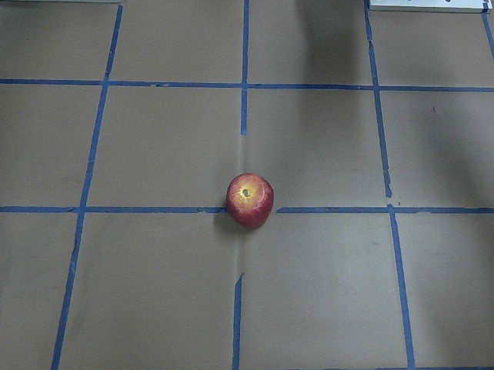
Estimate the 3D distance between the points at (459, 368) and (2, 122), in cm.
81.8
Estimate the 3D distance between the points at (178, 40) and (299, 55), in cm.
23.2
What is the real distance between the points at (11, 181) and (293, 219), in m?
0.456
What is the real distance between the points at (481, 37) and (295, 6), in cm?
37.1
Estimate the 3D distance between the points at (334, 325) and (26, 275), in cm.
45.6
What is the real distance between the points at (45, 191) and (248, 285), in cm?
35.9
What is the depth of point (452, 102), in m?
0.979
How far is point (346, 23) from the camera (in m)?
1.052
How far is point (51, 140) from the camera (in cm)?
90.0
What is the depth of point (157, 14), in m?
1.041
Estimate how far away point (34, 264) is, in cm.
79.6
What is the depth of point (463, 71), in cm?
101.1
